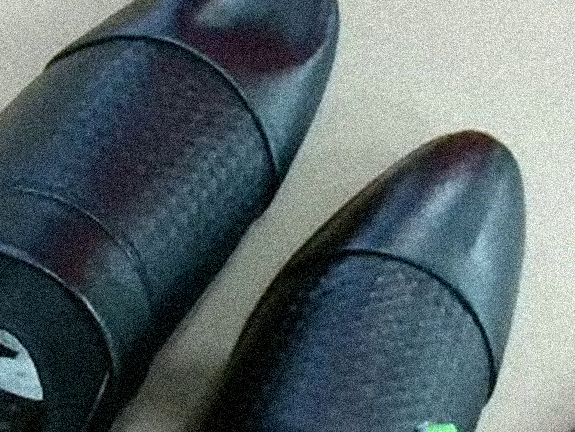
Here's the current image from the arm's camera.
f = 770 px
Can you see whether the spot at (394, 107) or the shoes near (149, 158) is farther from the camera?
spot at (394, 107)
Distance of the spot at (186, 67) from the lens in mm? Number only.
224
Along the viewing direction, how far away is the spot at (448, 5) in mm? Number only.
310
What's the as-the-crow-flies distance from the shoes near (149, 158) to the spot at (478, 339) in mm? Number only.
117
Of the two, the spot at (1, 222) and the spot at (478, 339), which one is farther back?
spot at (478, 339)
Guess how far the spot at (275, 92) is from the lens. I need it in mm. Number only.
237
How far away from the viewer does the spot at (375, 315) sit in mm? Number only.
225
